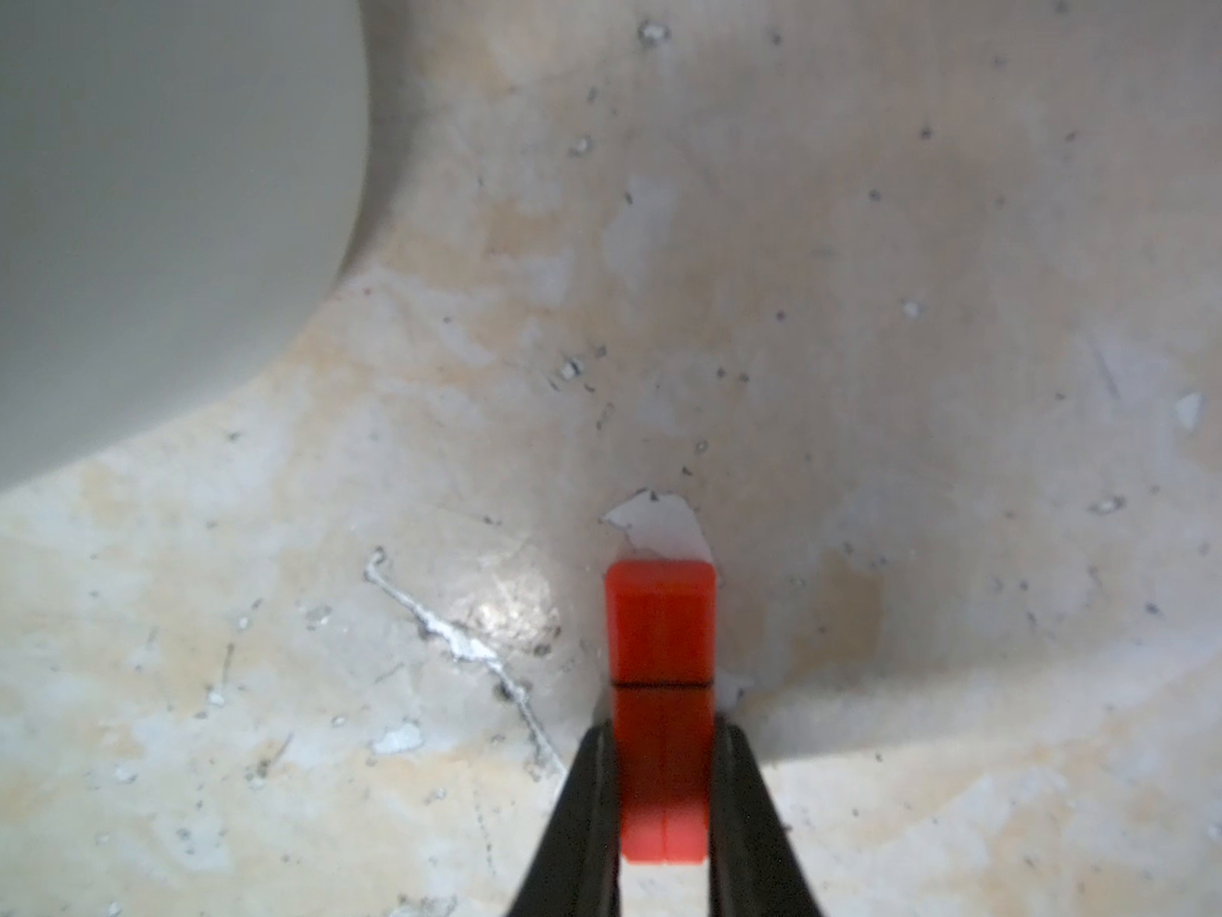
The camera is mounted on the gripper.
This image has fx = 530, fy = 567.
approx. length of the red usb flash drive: 0.048 m
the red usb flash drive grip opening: 0.016 m
